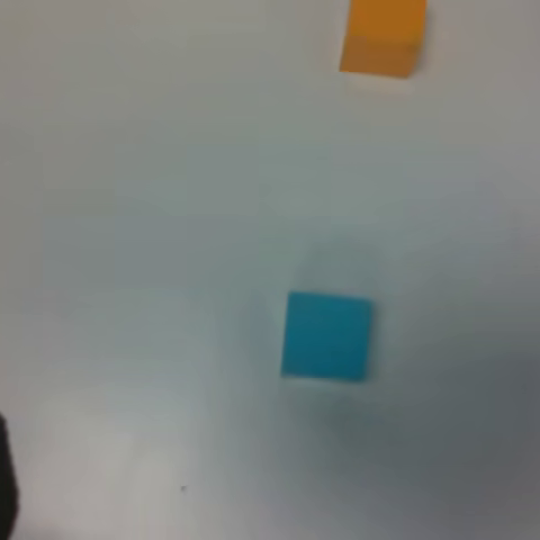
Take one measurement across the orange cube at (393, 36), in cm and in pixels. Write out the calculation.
Actual size ~ 4.2 cm
Endpoints: (345, 31), (424, 40)
Size in pixels = sqrt((424 - 345)**2 + (40 - 31)**2) = 80 px
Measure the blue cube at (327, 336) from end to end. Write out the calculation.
Actual size ~ 4.3 cm
Endpoints: (285, 333), (373, 340)
Size in pixels = sqrt((373 - 285)**2 + (340 - 333)**2) = 88 px
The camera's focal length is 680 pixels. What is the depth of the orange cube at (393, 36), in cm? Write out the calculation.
Distance = focal length * actual size / size in pixels = 680 * 4.2 / 80 = 35.7 cm
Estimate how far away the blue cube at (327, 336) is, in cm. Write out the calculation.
Distance = focal length * actual size / size in pixels = 680 * 4.3 / 88 = 33.2 cm
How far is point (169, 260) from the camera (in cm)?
38.5
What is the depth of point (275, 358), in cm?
37.0
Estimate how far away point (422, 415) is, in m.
0.36
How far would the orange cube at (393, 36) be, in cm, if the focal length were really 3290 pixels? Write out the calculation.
Distance = focal length * actual size / size in pixels = 3290 * 4.2 / 80 = 172.7 cm
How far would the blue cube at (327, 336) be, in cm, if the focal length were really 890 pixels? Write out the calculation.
Distance = focal length * actual size / size in pixels = 890 * 4.3 / 88 = 43.5 cm
